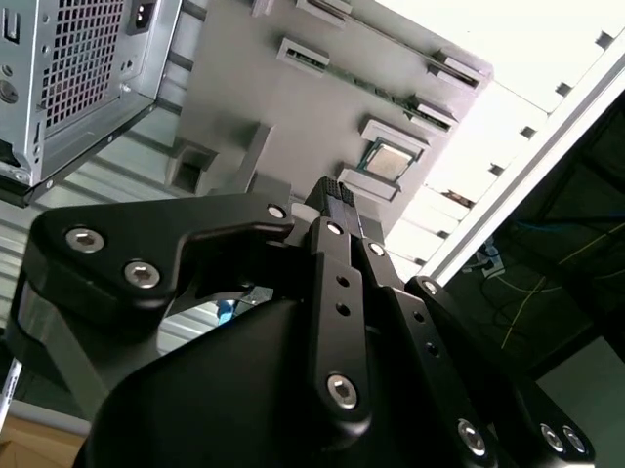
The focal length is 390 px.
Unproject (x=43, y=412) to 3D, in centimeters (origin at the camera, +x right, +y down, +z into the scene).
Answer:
(-68.8, 46.5, 98.0)

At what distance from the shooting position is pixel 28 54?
0.145m

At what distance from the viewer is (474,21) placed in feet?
0.933

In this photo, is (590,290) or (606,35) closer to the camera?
(606,35)

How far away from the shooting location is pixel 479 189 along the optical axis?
0.360m

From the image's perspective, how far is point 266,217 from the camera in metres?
0.111

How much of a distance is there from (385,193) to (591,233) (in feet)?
4.228

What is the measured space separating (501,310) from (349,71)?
57.80 inches

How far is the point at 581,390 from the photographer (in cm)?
153.1

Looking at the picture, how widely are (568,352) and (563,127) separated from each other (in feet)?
5.372

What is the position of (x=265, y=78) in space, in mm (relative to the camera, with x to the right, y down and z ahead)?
(-37, -123, 306)

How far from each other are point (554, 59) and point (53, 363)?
1.193ft

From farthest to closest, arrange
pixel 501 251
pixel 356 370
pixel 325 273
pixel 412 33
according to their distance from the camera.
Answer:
pixel 501 251, pixel 412 33, pixel 325 273, pixel 356 370

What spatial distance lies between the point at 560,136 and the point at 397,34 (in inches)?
6.62

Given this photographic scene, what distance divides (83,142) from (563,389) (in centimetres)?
194.1

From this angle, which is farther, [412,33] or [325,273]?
[412,33]

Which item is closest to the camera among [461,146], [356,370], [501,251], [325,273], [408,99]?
[356,370]

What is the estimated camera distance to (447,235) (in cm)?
39.1

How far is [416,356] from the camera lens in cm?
8.1

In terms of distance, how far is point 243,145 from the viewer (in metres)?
0.337

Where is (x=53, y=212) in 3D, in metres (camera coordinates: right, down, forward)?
(-0.050, -0.004, 0.074)

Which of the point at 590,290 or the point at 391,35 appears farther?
the point at 590,290

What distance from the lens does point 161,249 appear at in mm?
80
